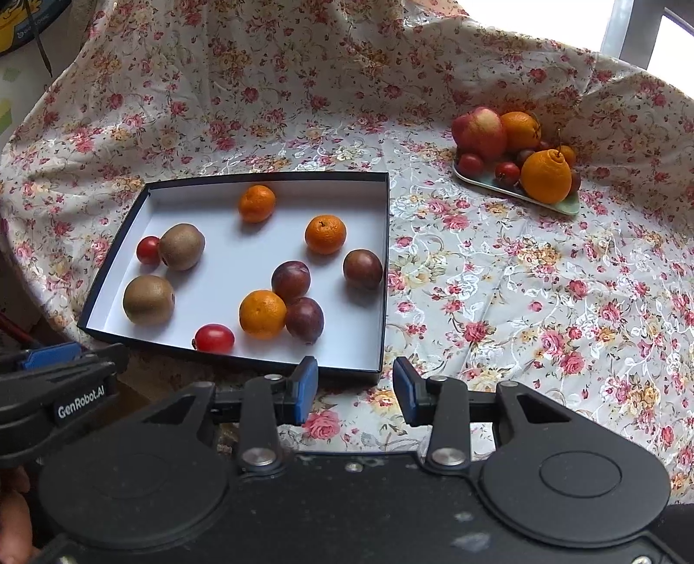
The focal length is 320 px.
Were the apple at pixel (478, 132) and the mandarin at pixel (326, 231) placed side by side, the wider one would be the apple.
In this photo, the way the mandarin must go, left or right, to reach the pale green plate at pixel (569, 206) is right.
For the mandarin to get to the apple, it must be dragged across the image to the right.
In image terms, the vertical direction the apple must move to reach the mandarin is down.
